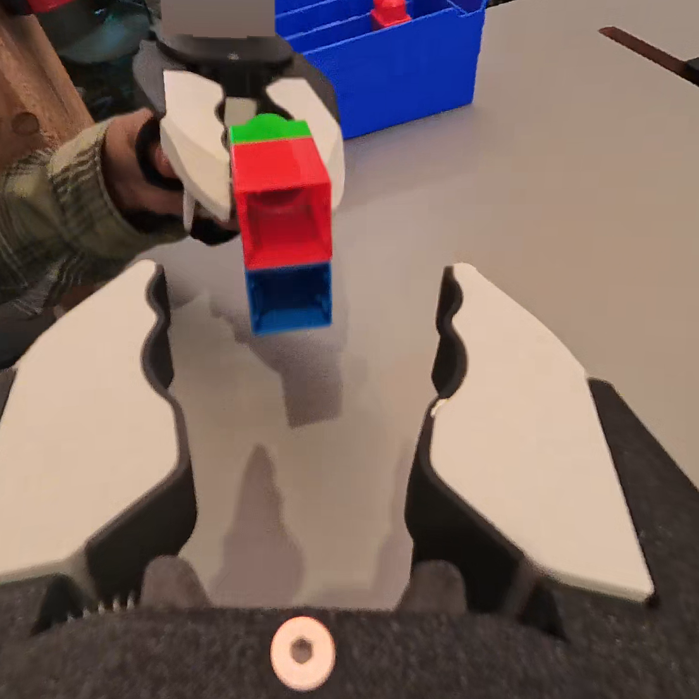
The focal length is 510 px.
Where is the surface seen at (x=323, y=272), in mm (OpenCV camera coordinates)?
(-11, -31, 192)

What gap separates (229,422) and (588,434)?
273 mm

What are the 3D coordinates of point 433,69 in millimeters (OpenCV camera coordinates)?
(79, -274, 476)

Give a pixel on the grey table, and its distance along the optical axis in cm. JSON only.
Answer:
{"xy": [555, 219], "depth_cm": 39.7}

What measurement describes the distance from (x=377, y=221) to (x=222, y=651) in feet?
1.33

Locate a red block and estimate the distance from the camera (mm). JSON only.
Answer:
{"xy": [389, 9], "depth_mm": 535}

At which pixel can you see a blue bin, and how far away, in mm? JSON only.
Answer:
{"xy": [396, 68], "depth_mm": 464}

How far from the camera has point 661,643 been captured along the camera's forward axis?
61mm

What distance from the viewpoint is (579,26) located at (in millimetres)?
590

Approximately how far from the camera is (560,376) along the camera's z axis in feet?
0.31

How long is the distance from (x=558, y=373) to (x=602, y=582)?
0.124 feet

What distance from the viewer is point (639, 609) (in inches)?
2.51

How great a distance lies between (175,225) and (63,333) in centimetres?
26.3

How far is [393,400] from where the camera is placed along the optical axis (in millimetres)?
322

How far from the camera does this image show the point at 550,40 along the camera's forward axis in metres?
0.58

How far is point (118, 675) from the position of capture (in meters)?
0.05

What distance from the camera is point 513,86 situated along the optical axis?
530mm
